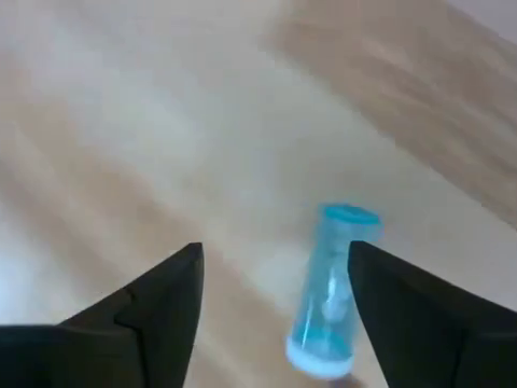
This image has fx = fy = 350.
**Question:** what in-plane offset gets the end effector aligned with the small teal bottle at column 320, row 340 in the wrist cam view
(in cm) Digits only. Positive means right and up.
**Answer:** 2, -5

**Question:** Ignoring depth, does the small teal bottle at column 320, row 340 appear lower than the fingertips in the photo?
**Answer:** yes

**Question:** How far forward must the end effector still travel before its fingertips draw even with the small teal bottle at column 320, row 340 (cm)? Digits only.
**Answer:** 2

